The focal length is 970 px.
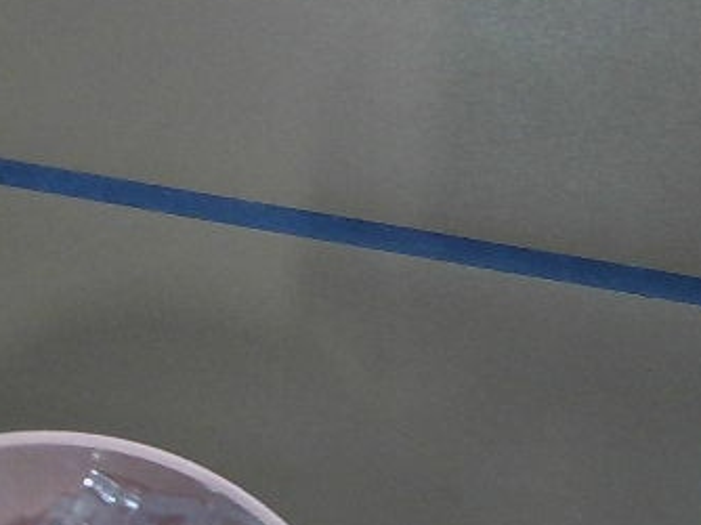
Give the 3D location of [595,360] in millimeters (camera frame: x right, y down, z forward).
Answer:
(88, 35, 345)

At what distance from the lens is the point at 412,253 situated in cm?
36.0

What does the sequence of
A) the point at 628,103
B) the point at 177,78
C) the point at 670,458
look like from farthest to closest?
the point at 177,78 → the point at 628,103 → the point at 670,458

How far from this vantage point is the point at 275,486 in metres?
0.352

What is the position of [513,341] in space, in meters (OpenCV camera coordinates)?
(0.059, 0.029, 0.350)

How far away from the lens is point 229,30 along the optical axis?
383mm

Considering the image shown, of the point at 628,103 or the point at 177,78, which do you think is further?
the point at 177,78

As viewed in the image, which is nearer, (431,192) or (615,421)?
(615,421)

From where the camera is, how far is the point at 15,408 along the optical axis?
0.370 m

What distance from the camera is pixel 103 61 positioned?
387mm

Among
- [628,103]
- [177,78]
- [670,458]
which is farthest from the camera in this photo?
[177,78]

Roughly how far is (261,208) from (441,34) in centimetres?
9.5

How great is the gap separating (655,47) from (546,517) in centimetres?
17.9

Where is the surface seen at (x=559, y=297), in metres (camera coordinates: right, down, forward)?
(0.076, 0.013, 0.350)

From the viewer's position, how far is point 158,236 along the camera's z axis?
37.3cm

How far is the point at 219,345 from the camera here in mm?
363

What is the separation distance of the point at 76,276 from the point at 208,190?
5.9 cm

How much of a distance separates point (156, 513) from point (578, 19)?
0.232 meters

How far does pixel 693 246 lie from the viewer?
1.136ft

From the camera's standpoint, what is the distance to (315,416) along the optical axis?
35.5cm

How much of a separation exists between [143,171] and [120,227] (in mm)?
23

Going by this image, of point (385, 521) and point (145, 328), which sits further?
point (145, 328)

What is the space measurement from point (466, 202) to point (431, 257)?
2.4cm
